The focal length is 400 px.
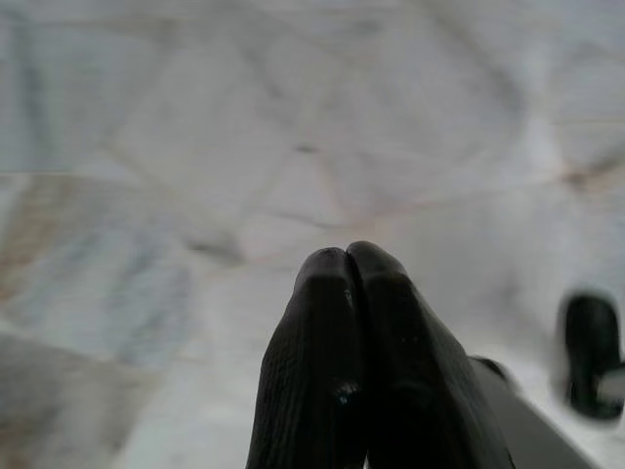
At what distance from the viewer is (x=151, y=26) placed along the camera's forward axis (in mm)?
818

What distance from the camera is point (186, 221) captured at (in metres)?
0.773

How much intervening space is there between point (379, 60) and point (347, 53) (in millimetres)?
64

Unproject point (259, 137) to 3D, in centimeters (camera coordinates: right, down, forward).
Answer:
(-11.1, -19.1, 77.8)

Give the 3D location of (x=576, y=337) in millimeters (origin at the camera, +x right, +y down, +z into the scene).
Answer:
(390, 152, 599)

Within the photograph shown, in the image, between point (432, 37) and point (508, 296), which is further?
point (432, 37)

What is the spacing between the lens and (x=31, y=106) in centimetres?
82.6

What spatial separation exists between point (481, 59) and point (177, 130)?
23.70 inches

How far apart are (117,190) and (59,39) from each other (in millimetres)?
354

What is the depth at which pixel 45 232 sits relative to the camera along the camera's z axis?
2.619 feet

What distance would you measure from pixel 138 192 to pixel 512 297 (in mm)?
706

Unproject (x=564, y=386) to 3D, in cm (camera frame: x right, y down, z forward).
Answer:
(38.0, 23.0, 61.1)

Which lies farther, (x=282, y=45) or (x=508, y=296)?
(x=282, y=45)

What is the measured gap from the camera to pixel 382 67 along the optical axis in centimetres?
76.7

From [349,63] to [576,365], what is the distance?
2.109 ft

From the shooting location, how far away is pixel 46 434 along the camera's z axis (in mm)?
789

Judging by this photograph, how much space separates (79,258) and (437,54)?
79.9 cm

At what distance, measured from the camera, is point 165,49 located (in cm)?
81.0

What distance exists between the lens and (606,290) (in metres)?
0.626

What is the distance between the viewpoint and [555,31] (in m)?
0.747

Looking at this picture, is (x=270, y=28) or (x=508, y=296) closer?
(x=508, y=296)
